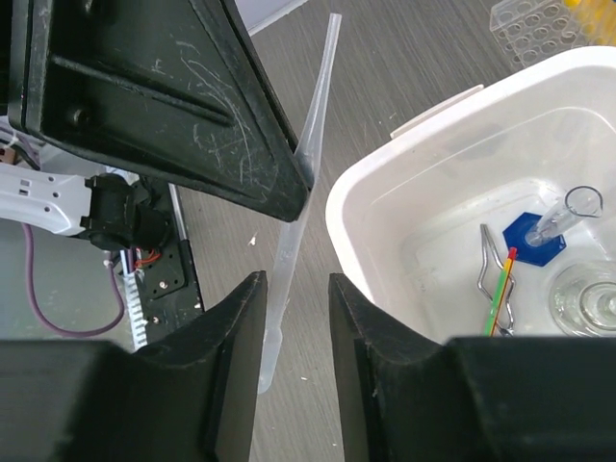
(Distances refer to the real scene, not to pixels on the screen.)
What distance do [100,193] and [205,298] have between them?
19.2 cm

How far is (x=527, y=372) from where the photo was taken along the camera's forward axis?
0.106 ft

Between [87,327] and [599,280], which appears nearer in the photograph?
[599,280]

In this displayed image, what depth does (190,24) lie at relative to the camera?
103 mm

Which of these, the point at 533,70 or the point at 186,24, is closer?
the point at 186,24

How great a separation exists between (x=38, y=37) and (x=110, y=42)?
0.017 m

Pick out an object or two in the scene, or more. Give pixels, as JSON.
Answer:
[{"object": "thin clear dropper", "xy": [287, 252]}]

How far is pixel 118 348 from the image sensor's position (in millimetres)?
36

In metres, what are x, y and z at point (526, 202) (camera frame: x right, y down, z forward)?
(0.238, -0.035, 0.398)

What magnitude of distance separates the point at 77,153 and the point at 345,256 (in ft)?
0.661

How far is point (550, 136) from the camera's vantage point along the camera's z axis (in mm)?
317

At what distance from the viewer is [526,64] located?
0.428 m

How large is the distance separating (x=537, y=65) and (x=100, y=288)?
2.085ft

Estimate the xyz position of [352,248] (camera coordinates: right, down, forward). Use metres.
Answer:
(0.037, 0.010, 0.280)

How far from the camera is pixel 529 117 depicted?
0.949ft

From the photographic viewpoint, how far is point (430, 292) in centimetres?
42.0

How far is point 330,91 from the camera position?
20.49 inches
